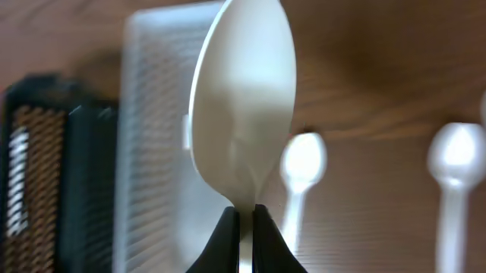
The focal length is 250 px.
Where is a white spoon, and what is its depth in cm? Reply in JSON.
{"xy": [304, 156], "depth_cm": 28.4}
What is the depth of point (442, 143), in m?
0.253
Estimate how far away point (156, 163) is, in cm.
28.9
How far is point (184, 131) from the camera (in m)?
0.323
